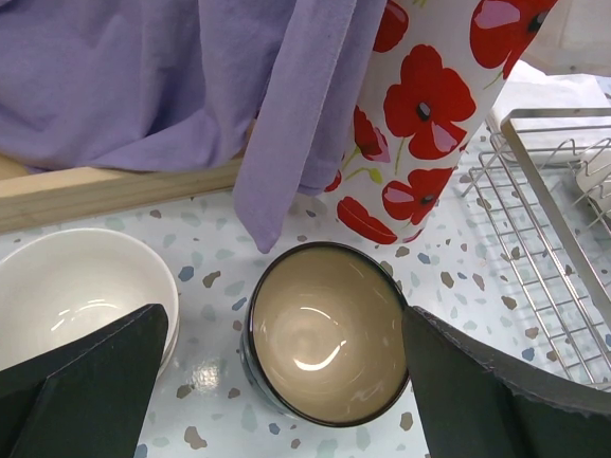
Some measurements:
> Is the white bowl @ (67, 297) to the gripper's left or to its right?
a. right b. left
b
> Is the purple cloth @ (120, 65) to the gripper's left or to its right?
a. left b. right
a
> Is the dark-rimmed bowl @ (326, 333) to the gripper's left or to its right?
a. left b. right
b
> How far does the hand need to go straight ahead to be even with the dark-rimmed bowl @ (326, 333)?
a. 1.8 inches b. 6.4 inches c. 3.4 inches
c
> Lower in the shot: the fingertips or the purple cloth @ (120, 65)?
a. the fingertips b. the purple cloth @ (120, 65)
a
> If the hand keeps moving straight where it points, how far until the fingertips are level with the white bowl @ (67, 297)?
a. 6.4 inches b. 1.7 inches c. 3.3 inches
c
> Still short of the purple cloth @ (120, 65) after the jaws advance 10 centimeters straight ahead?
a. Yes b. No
a
